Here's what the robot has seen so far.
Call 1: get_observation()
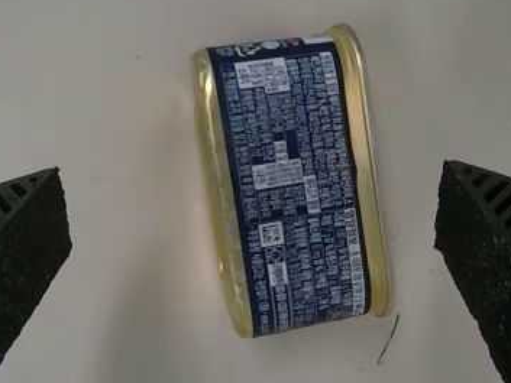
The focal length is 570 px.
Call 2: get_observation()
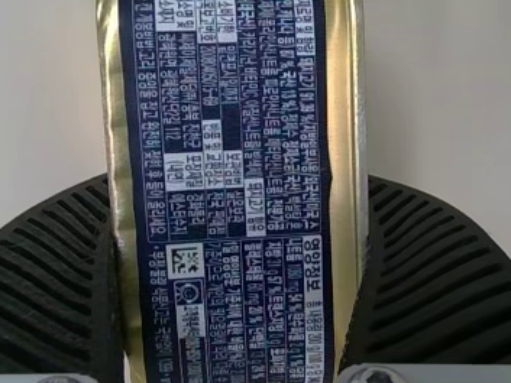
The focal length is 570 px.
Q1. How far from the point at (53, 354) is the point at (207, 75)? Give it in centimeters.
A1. That's roughly 5.1 centimeters.

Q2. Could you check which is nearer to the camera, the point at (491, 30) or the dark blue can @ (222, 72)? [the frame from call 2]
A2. The dark blue can @ (222, 72) is in front.

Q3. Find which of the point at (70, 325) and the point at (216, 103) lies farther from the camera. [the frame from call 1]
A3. I think the point at (70, 325).

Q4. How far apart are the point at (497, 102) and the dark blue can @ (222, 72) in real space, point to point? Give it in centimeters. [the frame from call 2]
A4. Estimated: 13.3 centimeters.

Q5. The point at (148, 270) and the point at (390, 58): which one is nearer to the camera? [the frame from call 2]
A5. I'd say the point at (148, 270).

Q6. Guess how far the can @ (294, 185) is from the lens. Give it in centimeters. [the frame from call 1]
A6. Roughly 18.2 centimeters from the viewpoint.

